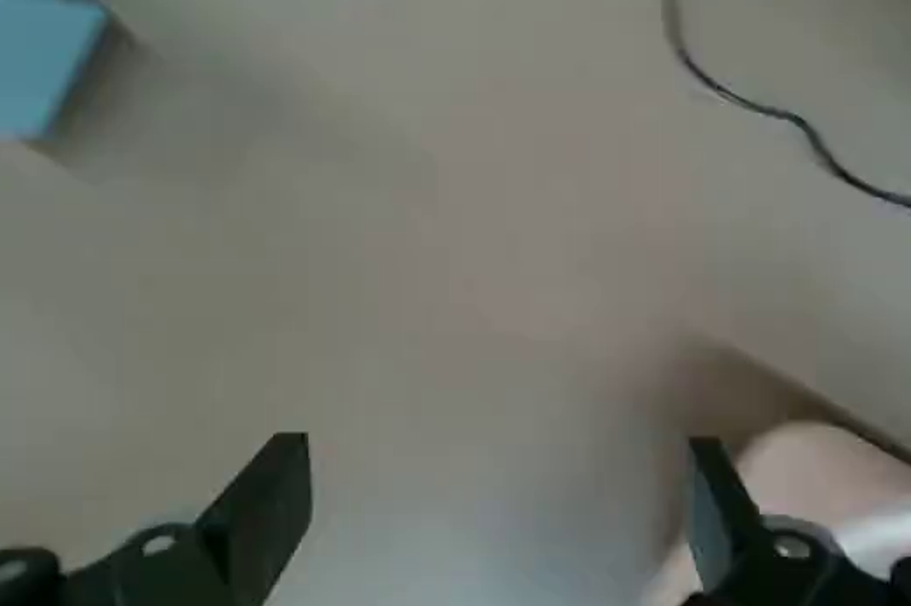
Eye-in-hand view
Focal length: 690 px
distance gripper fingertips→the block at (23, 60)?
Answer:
35.6 centimeters
